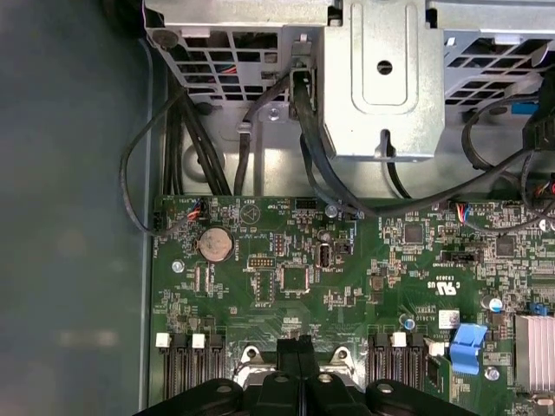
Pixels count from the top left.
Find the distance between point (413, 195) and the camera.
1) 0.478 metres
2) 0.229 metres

2) 0.229 metres

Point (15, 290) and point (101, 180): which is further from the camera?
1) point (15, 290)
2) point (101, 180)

2) point (101, 180)

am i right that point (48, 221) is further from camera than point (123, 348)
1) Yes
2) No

2) No

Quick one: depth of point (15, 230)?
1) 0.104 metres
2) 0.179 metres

1) 0.104 metres

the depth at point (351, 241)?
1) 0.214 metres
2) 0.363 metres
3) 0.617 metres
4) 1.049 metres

1) 0.214 metres

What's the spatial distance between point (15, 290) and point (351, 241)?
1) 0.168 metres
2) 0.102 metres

1) 0.168 metres

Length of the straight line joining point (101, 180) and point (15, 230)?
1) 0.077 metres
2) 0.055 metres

2) 0.055 metres

